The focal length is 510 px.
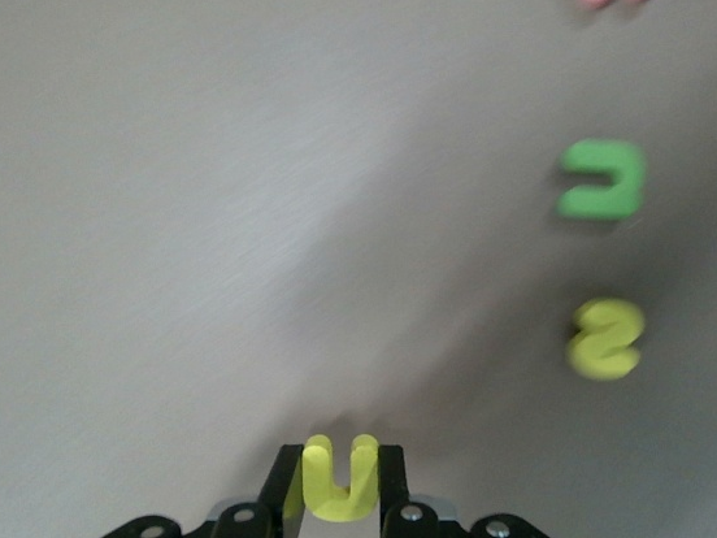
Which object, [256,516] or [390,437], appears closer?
[256,516]

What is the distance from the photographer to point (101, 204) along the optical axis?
17.9 centimetres

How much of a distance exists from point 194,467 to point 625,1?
218 millimetres

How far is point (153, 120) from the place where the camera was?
175 mm

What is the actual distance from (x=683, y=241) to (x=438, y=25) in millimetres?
108

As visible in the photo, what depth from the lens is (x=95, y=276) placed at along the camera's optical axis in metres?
0.18

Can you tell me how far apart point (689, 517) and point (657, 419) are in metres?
0.04

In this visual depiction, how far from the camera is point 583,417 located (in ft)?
0.57

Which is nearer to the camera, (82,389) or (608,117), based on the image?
(608,117)

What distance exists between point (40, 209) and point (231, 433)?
10.5 cm

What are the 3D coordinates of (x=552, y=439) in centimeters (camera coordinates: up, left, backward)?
(-6.1, -6.9, -17.4)

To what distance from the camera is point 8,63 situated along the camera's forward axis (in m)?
0.18

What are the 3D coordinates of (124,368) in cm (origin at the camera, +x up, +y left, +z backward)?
(-3.6, 8.6, -18.4)

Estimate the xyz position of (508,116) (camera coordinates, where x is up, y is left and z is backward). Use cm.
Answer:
(5.0, -5.0, -16.6)

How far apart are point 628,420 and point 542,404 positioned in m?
0.03

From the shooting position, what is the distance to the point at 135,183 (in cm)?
17.8

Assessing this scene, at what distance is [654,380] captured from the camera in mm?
169

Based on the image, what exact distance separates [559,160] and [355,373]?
0.329ft

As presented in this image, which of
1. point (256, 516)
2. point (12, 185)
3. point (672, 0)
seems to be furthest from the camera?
point (12, 185)

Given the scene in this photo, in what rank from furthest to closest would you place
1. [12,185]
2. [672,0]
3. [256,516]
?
[12,185], [672,0], [256,516]

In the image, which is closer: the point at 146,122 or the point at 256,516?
the point at 256,516

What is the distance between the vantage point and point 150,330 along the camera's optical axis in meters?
0.18

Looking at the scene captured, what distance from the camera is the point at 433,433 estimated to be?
17.7cm
